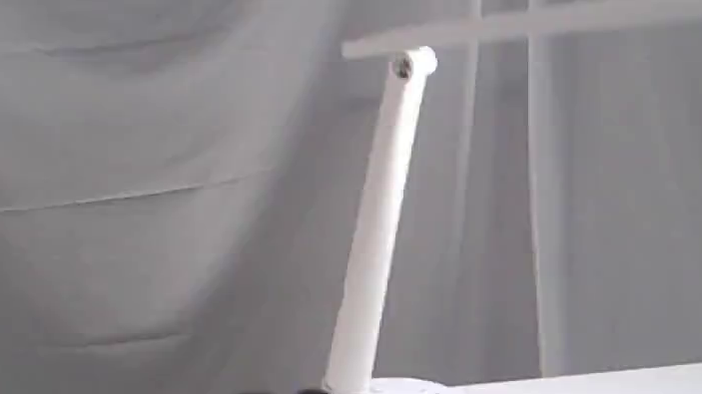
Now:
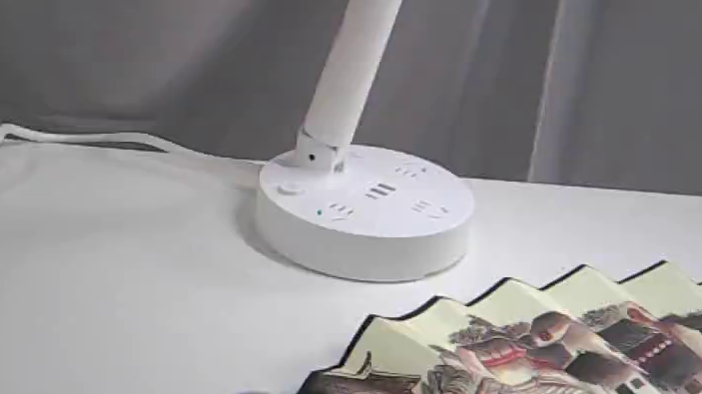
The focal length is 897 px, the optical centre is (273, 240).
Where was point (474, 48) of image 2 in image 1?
[463, 219]
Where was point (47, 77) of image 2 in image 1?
[78, 313]
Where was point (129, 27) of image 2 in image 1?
[146, 255]
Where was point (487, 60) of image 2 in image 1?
[477, 227]
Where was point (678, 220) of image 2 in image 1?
out of view
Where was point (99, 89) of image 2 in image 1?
[127, 315]
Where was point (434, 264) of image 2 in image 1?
out of view
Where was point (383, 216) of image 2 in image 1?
out of view
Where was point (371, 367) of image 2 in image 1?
out of view
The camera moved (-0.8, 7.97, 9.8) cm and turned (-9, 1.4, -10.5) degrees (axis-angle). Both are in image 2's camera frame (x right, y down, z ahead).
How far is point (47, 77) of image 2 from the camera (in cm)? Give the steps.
In image 1: (78, 313)
Lens distortion: small
Without the rotation = (78, 313) rotated by (9, -1.4, 10.5) degrees = (57, 133)
Parallax in y = 133 - 77 = 56 px
Pixels from centre = 133 - 240 = -107 px
Depth = (focal length * move down - pixels from centre * move ahead) / parallax = (897 * 7.97 - (-107) * 9.8) / 56 = (7149.09 - (-1048.6)) / 56 = 8197.69 / 56 = 146.4 cm
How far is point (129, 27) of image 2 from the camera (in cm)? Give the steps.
In image 1: (146, 255)
Lens distortion: small
Without the rotation = (146, 255) rotated by (9, -1.4, 10.5) degrees = (134, 88)
Parallax in y = 88 - 27 = 61 px
Pixels from centre = 88 - 240 = -152 px
Depth = (focal length * move down - pixels from centre * move ahead) / parallax = (897 * 7.97 - (-152) * 9.8) / 61 = (7149.09 - (-1489.6)) / 61 = 8638.69 / 61 = 141.6 cm
